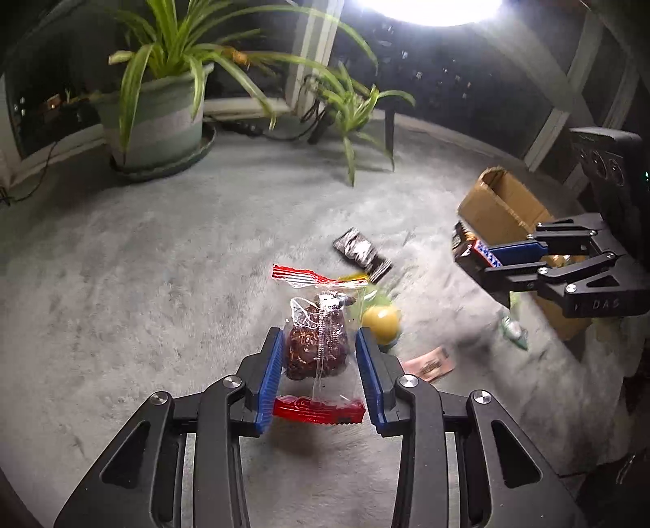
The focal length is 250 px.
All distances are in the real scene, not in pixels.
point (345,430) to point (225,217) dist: 197 millimetres.
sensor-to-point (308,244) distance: 213 millimetres.
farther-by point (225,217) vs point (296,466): 98 millimetres.
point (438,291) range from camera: 212 millimetres.
